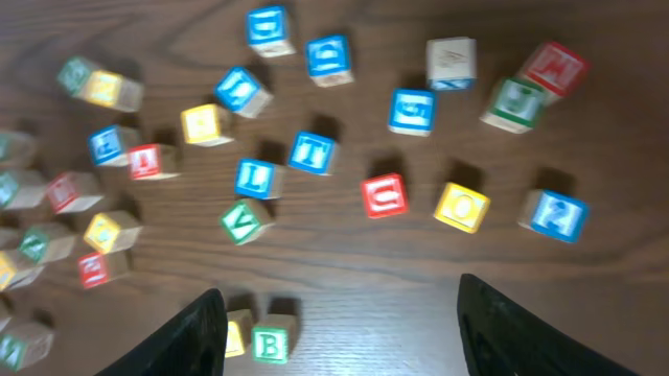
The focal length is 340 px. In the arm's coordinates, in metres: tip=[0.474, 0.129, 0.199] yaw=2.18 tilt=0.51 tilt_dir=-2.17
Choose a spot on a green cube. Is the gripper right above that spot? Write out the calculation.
Green cube: at (516, 108)
Going straight down, the gripper lands at: (379, 238)
Gap right in the image: about 0.103 m
Gap up in the image: about 0.100 m
Image right, in the arm's axes = (cos(yaw), sin(yaw)) = (cos(2.18), sin(2.18)) = (-0.572, 0.820)
Image up, in the arm's axes = (-sin(yaw), cos(yaw)) = (-0.820, -0.572)
Move = gap right * image right + gap up * image up = 0.103 * (-0.572, 0.820) + 0.100 * (-0.820, -0.572) = (-0.141, 0.027) m
Target = tip + move = (0.474, 0.129) + (-0.141, 0.027) = (0.333, 0.156) m
Length of the move = sqrt((-0.141)^2 + 0.027^2) = 0.144 m
Lined up (within 0.02 m)? 0.144 >= 0.02, so no
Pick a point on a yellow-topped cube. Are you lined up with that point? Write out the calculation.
Yellow-topped cube: at (463, 205)
Going straight down, the gripper lands at: (379, 238)
Gap right in the image: about 0.065 m
Gap up in the image: about 0.029 m
Image right, in the arm's axes = (cos(yaw), sin(yaw)) = (cos(2.18), sin(2.18)) = (-0.572, 0.820)
Image up, in the arm's axes = (-sin(yaw), cos(yaw)) = (-0.820, -0.572)
Move = gap right * image right + gap up * image up = 0.065 * (-0.572, 0.820) + 0.029 * (-0.820, -0.572) = (-0.061, 0.037) m
Target = tip + move = (0.474, 0.129) + (-0.061, 0.037) = (0.413, 0.166) m
Length of the move = sqrt((-0.061)^2 + 0.037^2) = 0.071 m
Lined up (within 0.02 m)? 0.071 >= 0.02, so no
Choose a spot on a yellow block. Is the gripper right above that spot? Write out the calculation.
Yellow block: at (102, 230)
Going straight down, the gripper lands at: (379, 238)
Gap right in the image: about -0.257 m
Gap up in the image: about 0.004 m
Image right, in the arm's axes = (cos(yaw), sin(yaw)) = (cos(2.18), sin(2.18)) = (-0.572, 0.820)
Image up, in the arm's axes = (-sin(yaw), cos(yaw)) = (-0.820, -0.572)
Move = gap right * image right + gap up * image up = -0.257 * (-0.572, 0.820) + 0.004 * (-0.820, -0.572) = (0.144, -0.213) m
Target = tip + move = (0.474, 0.129) + (0.144, -0.213) = (0.618, -0.084) m
Length of the move = sqrt(0.144^2 + (-0.213)^2) = 0.257 m
Lined up (within 0.02 m)? 0.257 >= 0.02, so no
